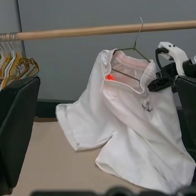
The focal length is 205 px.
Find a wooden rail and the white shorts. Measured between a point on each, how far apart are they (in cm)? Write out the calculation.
Wooden rail: at (93, 29), depth: about 64.7 cm
White shorts: at (129, 123), depth: about 52.3 cm
Offset across the image: about 28.0 cm
Depth offset = 64.7 - 52.3 = 12.4 cm
Total distance = sqrt(offset across the image^2 + depth offset^2) = sqrt(28.0^2 + 12.4^2) = 30.6 cm
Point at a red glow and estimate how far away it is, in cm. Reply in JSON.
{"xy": [108, 76], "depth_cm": 55.0}
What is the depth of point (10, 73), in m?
0.651
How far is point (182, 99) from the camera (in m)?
0.098
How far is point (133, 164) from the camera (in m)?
0.456
